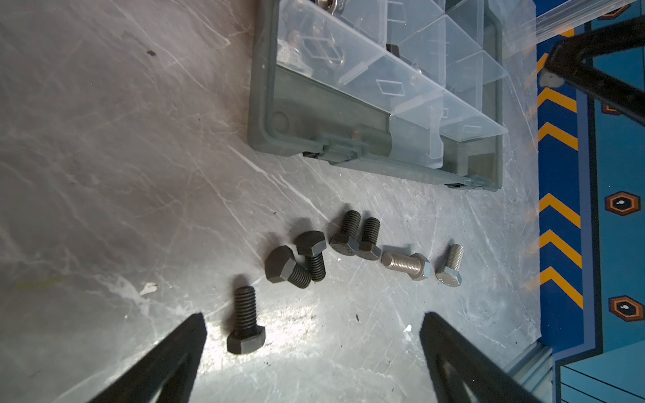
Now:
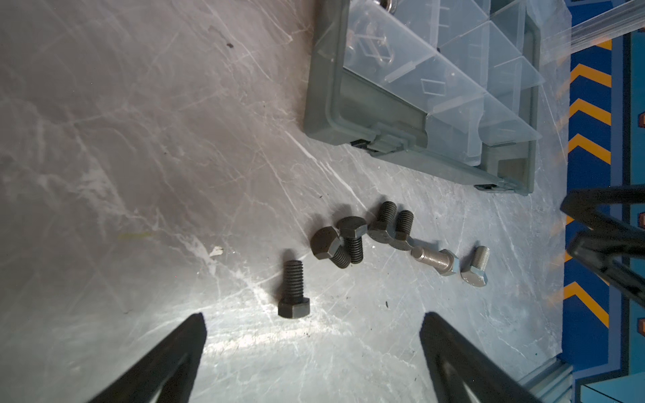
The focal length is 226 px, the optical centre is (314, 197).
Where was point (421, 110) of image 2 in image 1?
[383, 110]
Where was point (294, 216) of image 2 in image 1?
[243, 237]
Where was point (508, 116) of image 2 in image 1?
[471, 113]
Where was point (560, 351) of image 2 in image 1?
[540, 335]
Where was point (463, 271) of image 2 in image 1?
[437, 272]
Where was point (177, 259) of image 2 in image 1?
[97, 303]
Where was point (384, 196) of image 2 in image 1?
[348, 205]
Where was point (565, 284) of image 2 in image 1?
[541, 270]
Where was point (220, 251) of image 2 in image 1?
[153, 287]
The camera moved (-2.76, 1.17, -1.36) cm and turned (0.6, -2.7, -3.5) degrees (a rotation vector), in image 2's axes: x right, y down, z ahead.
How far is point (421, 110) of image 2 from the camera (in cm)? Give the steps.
In image 1: (383, 110)
Lens distortion: small
Without the rotation = (383, 110) rotated by (-0.6, 2.7, 3.5) degrees = (400, 116)
Shift in x = 400 - 421 = -21 px
Pixels from centre = 400 - 314 = 86 px
Depth = (focal length × move right - pixels from centre × move ahead) / shift = (226 × (-2.76) - 86 × (-1.36)) / (-21) = (-623.76 - (-116.96)) / (-21) = -506.8 / (-21) = 24.1 cm
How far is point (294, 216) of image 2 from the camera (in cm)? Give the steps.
In image 1: (243, 237)
Lens distortion: small
Without the rotation = (243, 237) rotated by (-0.6, 2.7, 3.5) degrees = (252, 235)
Shift in x = 252 - 294 = -42 px
Pixels from centre = 252 - 314 = -62 px
Depth = (focal length × move right - pixels from centre × move ahead) / shift = (226 × (-2.76) - (-62) × (-1.36)) / (-42) = (-623.76 - 84.32) / (-42) = -708.08 / (-42) = 16.9 cm
